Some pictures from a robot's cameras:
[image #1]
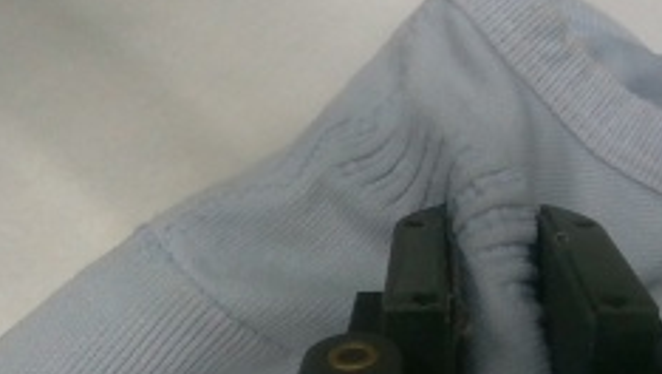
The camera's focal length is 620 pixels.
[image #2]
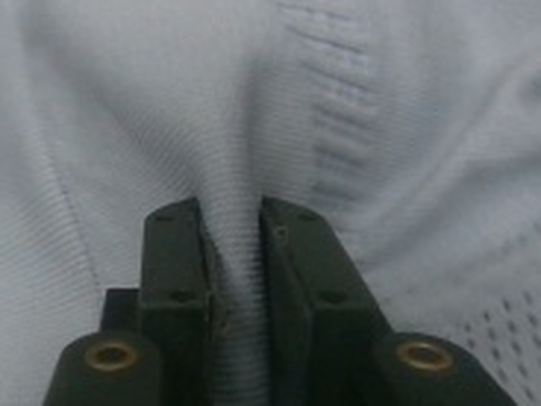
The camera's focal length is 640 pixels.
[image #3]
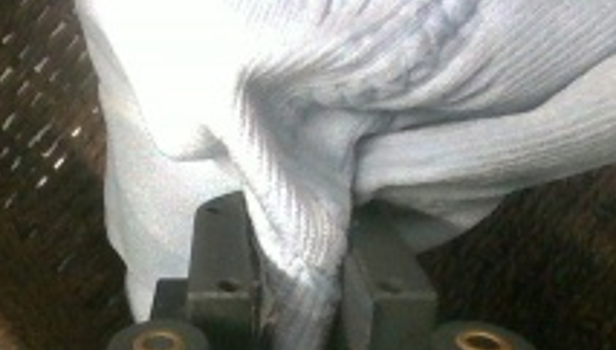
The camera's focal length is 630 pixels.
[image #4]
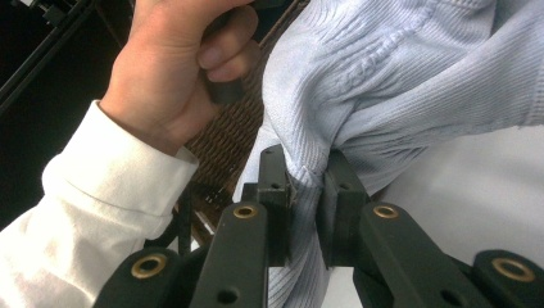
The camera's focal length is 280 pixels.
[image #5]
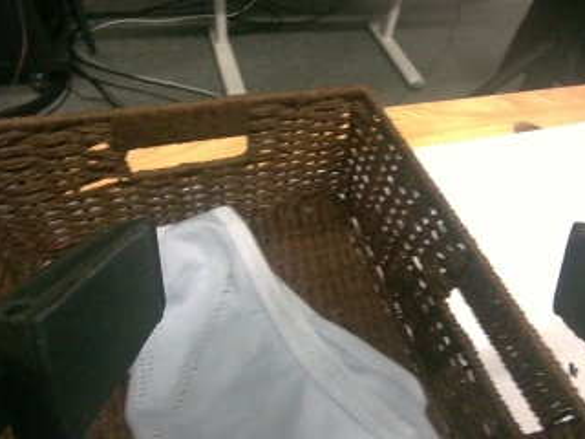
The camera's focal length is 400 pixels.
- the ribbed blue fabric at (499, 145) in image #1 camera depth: 16 centimeters
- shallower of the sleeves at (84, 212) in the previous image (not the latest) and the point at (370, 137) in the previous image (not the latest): the point at (370, 137) in the previous image (not the latest)
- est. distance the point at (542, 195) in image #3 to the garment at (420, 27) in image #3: 13 centimeters
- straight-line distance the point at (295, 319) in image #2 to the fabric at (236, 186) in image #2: 3 centimeters
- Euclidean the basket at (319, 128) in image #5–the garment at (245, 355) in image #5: 17 centimeters
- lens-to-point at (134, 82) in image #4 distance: 15 centimeters
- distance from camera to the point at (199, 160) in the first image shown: 21 centimeters
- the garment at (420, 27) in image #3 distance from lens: 8 centimeters
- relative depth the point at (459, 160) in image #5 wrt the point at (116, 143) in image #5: 17 centimeters
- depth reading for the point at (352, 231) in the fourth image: 8 centimeters
